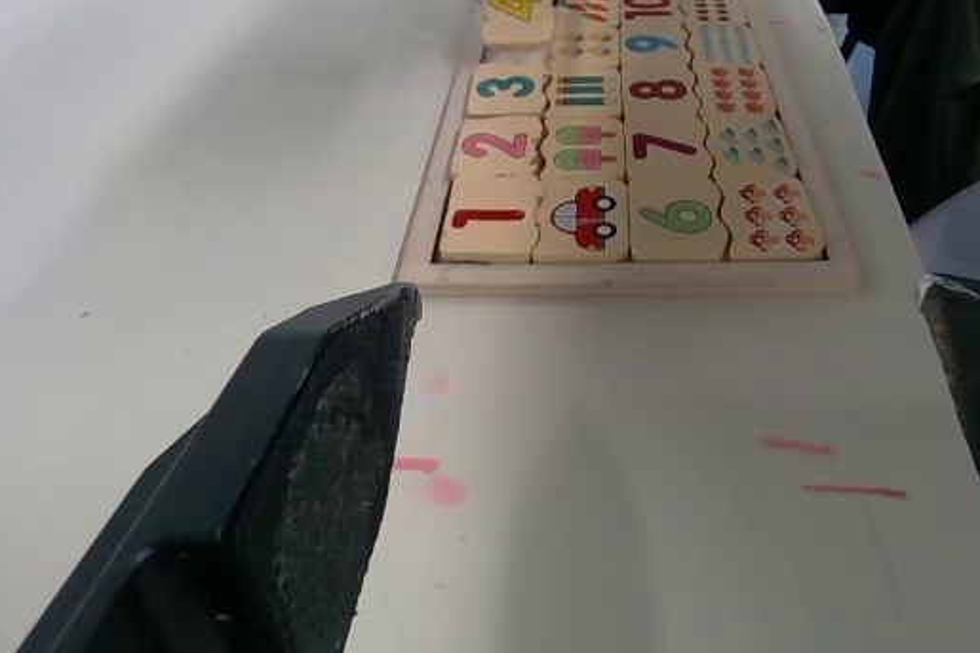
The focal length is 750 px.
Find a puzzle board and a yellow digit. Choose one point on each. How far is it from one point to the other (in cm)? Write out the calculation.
Puzzle board: pixel (663, 170), depth ≈ 25.1 cm
Yellow digit: pixel (514, 2), depth ≈ 31.6 cm
Gap across the image ≈ 9.5 cm
Depth gap = 31.6 - 25.1 = 6.5 cm
Distance = √(gap across the image² + depth gap²) = √(9.5² + 6.5²) = 11.5 cm
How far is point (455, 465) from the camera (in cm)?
17.3
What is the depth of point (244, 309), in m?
0.209
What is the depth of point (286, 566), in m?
0.062
